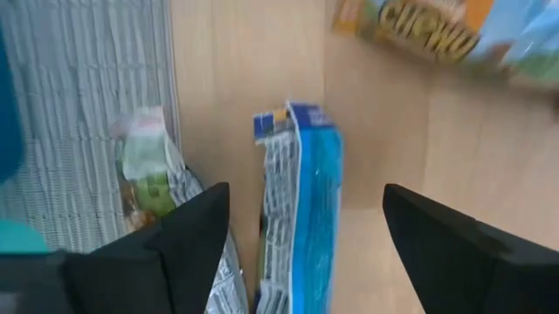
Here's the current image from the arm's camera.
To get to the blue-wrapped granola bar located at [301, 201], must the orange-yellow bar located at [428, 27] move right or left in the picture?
left
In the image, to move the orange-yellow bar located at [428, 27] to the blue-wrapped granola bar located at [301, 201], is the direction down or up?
down
